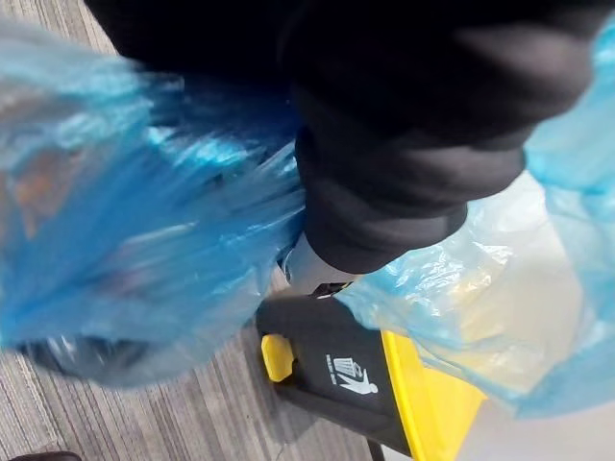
> Give a pixel on a blue bag, and its distance along the optical axis in cm. Write "can't see it" for anything that's not in the picture.
(115, 240), 8.5 cm
